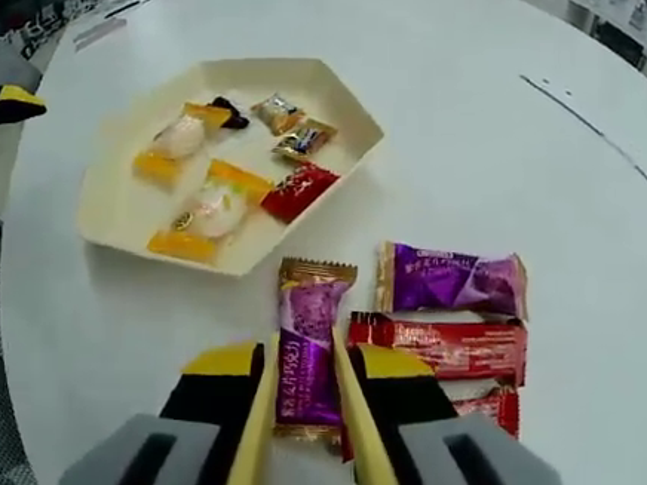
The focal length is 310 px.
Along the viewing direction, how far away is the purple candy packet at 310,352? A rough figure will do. Approximately 13 cm.
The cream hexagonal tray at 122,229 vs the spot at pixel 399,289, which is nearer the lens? The spot at pixel 399,289.
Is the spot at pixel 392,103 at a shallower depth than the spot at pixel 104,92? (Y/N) Y.
